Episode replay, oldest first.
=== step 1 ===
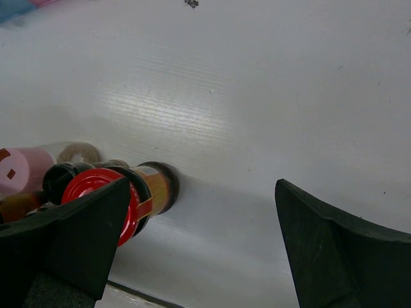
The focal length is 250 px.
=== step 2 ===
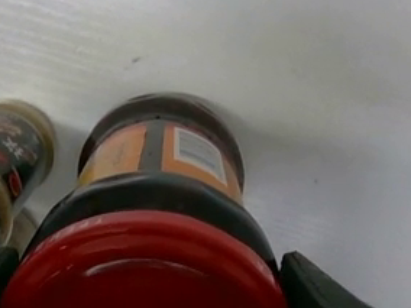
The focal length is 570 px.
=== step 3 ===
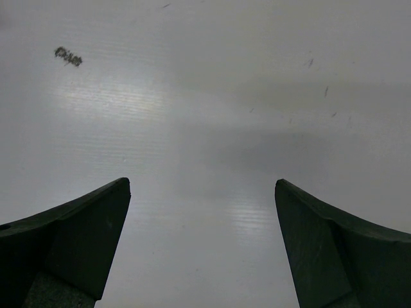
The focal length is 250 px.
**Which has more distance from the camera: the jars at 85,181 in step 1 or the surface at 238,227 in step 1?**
the surface at 238,227 in step 1

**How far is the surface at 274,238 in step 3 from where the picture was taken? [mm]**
318 millimeters

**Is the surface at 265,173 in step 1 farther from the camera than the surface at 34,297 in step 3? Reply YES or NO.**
YES

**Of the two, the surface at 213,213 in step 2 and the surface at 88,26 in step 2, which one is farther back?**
the surface at 88,26 in step 2

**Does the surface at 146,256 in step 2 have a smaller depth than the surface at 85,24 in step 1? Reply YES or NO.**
YES

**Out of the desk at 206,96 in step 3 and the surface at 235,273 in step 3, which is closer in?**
the desk at 206,96 in step 3

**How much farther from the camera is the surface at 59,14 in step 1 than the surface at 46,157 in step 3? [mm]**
62 millimeters

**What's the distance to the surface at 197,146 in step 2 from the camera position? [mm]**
173 millimeters

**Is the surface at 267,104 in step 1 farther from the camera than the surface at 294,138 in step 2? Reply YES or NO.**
YES

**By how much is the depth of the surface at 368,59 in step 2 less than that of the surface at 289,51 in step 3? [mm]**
40 millimeters

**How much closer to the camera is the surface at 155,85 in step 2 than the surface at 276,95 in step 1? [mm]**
71 millimeters

